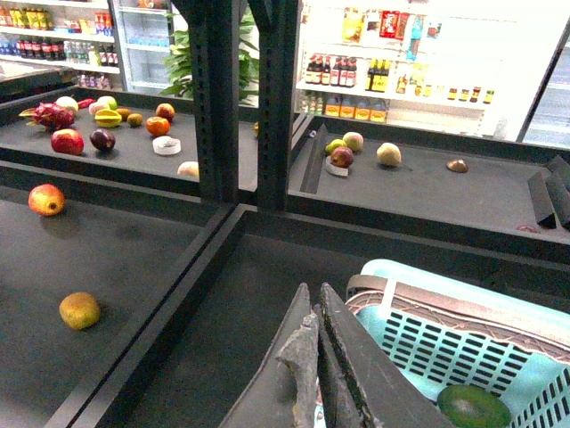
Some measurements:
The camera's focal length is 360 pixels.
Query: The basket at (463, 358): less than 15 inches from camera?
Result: No
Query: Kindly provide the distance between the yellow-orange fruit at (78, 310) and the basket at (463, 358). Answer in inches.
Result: My estimate is 24.4 inches.
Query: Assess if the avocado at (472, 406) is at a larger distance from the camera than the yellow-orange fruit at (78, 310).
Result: No
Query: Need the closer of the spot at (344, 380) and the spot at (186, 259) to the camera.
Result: Going with the spot at (344, 380).
